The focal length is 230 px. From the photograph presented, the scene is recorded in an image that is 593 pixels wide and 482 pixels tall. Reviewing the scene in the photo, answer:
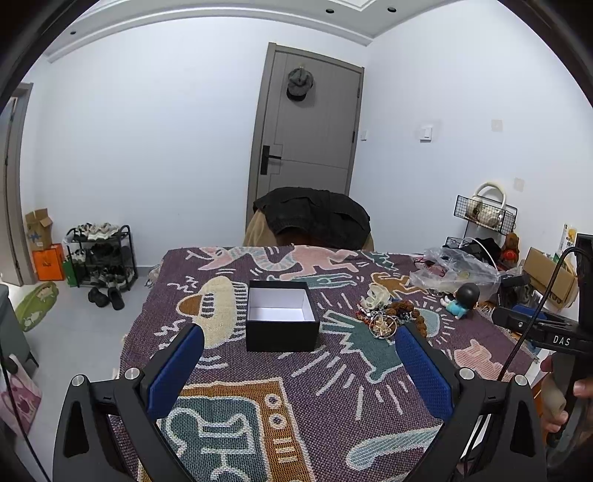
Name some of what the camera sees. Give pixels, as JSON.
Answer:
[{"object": "open black box", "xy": [282, 319]}]

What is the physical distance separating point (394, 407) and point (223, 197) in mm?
1764

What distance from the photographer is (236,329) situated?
0.352 meters

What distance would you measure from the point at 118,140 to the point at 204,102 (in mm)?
762

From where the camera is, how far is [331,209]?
916 millimetres

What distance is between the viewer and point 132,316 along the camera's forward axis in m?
1.245

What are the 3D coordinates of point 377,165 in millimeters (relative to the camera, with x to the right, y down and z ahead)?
(595, -703, 1557)

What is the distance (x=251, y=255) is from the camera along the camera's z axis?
0.613 meters

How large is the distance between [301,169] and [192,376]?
69.76 inches

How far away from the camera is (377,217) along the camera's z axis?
160.2cm

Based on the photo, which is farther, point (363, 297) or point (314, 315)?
point (363, 297)

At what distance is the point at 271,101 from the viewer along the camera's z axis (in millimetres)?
1461

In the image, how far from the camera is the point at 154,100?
118.0cm

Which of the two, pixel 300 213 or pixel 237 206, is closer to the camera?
pixel 300 213

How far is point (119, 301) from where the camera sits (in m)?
1.282

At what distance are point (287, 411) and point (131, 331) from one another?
0.257 metres

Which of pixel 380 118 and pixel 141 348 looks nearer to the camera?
pixel 141 348

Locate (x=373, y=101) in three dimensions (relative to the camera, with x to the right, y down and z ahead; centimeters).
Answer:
(61.0, -128.2, 147.5)
